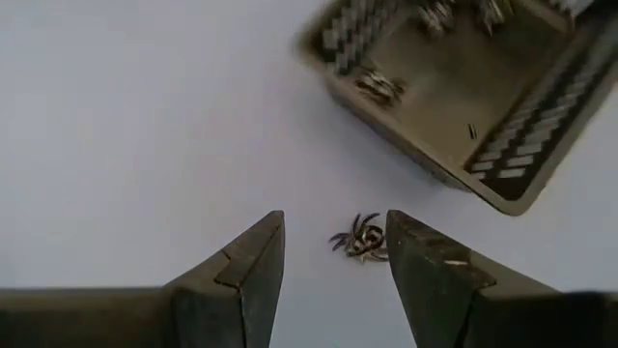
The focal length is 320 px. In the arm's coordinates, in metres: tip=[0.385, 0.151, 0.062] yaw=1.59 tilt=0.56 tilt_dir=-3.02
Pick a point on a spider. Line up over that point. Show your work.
Spider: pixel (363, 240)
Spot straight below the gripper: (334, 230)
Error right in the picture ≈ 0.016 m
Error up in the picture ≈ -0.005 m
Picture right, in the arm's axes = (cos(yaw), sin(yaw)) = (cos(1.59), sin(1.59)) = (-0.019, 1.000)
Picture up, in the arm's axes = (-sin(yaw), cos(yaw)) = (-1.000, -0.019)
Move = error right × picture right + error up × picture up = 0.016 × (-0.019, 1.000) + (-0.005) × (-1.000, -0.019) = (0.005, 0.016) m
Target = tip + move = (0.385, 0.151) + (0.005, 0.016) = (0.390, 0.167) m
Distance to move = √(0.005² + 0.016²) = 0.017 m
Lined up before moving (within 0.02 m)? 0.017 < 0.02, so yes
